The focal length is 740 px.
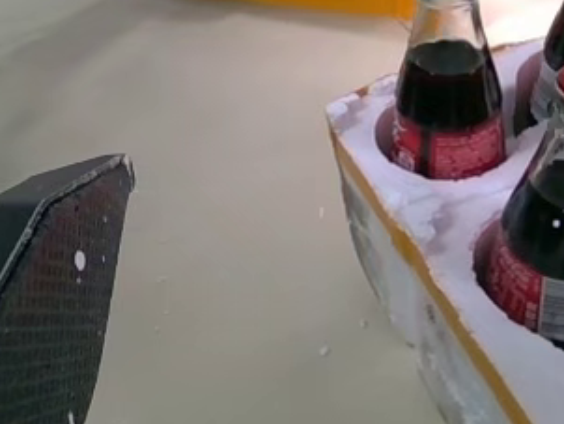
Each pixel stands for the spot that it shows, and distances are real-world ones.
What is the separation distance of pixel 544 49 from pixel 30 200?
0.312 meters

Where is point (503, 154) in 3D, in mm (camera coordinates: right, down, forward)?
(98, -26, 323)

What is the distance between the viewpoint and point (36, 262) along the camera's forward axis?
2.78 inches

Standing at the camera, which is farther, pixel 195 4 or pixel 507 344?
pixel 195 4

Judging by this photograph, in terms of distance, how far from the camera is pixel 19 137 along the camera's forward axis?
52.9 centimetres

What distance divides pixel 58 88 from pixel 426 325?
0.373 m

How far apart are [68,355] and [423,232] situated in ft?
0.740

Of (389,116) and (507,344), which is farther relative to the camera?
(389,116)

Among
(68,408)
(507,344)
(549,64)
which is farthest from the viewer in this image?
(549,64)

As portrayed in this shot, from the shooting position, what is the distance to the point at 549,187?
239 mm

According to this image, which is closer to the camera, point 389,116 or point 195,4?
point 389,116

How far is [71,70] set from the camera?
576 millimetres

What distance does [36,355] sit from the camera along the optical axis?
0.071 m

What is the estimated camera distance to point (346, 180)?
351mm

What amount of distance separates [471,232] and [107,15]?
0.444m

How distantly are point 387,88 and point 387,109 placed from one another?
0.015 meters

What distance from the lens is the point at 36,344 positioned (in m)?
0.071

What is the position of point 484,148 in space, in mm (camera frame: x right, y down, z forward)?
(86, -27, 311)

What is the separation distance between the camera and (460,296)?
0.269 metres

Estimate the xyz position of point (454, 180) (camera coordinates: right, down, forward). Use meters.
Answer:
(0.074, -0.014, 0.316)

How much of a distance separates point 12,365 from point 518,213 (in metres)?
0.214

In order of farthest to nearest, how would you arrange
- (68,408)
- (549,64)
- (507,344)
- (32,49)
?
1. (32,49)
2. (549,64)
3. (507,344)
4. (68,408)

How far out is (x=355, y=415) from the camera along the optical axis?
13.87 inches
